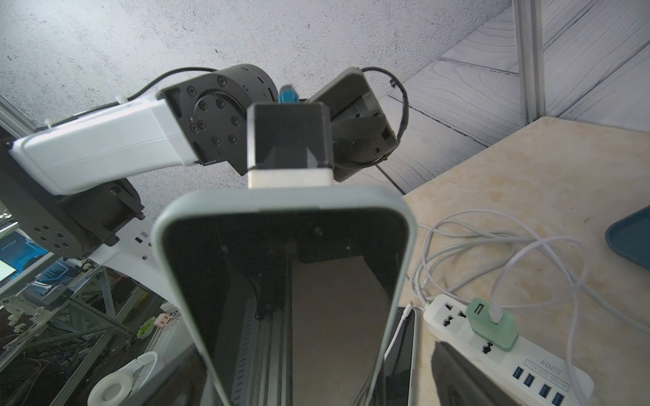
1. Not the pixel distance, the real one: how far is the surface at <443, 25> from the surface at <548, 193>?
~37.9 cm
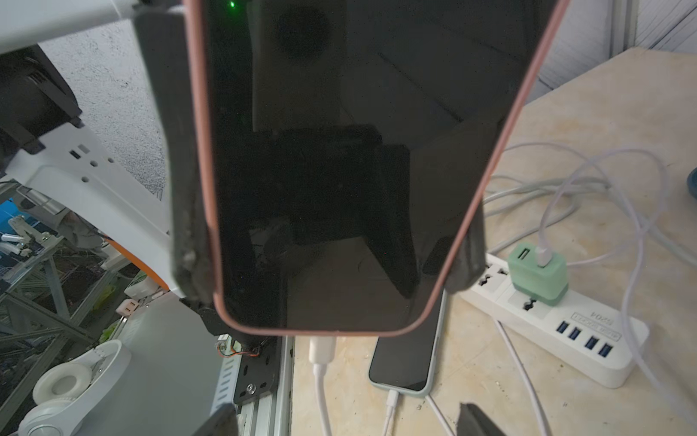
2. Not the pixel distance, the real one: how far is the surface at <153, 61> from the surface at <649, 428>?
~33.8 cm
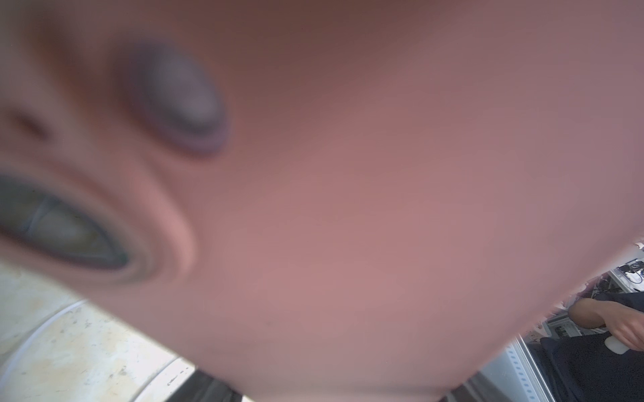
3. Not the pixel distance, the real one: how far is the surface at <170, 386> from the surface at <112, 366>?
~5.8 cm
